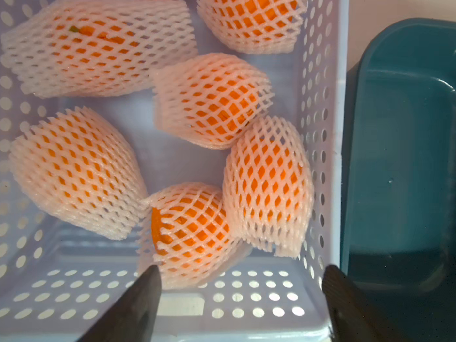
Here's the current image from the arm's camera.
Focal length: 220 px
**Question:** Would a gripper nudging the dark teal tub at (450, 88) straight to the image's vertical midline push it right or left?
**Answer:** left

**Question:** If the camera pans right, does the dark teal tub at (450, 88) leave the frame later or earlier than whatever is at the centre right now?
**Answer:** later

